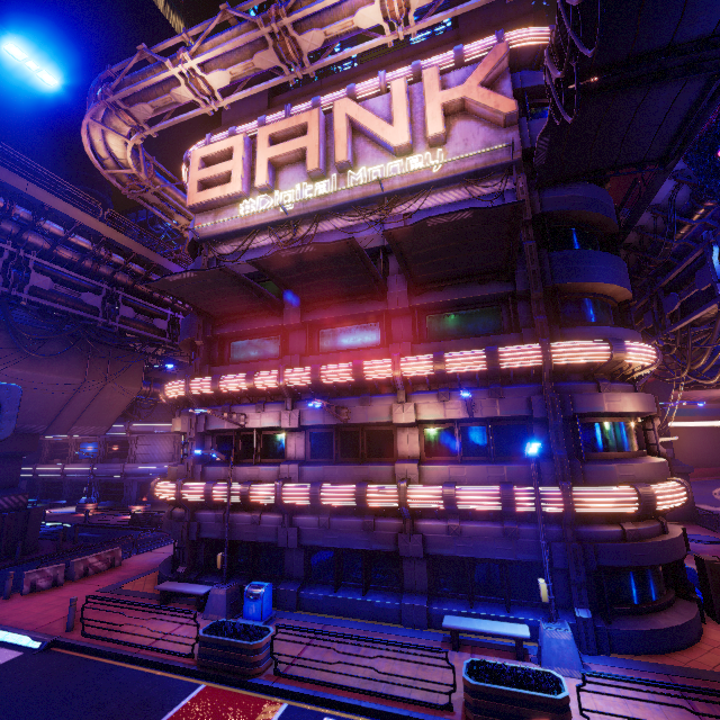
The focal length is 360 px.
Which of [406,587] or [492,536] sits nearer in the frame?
[492,536]

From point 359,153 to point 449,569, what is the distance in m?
17.4

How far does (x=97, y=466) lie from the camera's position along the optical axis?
1633 inches

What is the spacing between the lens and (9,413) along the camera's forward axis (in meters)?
5.51

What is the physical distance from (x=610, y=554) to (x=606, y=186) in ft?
50.7

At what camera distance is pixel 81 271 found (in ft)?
72.2

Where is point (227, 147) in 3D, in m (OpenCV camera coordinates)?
(-6.62, -10.62, 18.03)

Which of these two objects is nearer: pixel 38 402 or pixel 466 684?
pixel 466 684

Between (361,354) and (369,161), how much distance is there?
8532 mm

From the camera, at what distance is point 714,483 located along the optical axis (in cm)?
4875

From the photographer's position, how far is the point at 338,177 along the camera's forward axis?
53.1ft

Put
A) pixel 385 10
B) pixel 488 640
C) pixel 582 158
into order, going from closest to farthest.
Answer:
pixel 488 640 < pixel 582 158 < pixel 385 10

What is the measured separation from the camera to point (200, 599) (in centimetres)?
1412

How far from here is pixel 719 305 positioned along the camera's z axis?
1264 cm

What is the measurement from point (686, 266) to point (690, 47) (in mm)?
10184

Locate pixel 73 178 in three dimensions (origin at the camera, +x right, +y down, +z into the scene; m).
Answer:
(-44.07, -27.96, 55.41)

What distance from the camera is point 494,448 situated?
1327 centimetres

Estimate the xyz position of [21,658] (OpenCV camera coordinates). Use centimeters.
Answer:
(-1080, 954, 1150)

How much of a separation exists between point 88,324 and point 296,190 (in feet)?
52.8

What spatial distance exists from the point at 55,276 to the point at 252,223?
12664 millimetres

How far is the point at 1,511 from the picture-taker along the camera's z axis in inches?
874

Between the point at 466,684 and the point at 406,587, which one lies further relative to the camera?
the point at 406,587

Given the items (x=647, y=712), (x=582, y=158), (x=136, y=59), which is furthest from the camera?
(x=136, y=59)
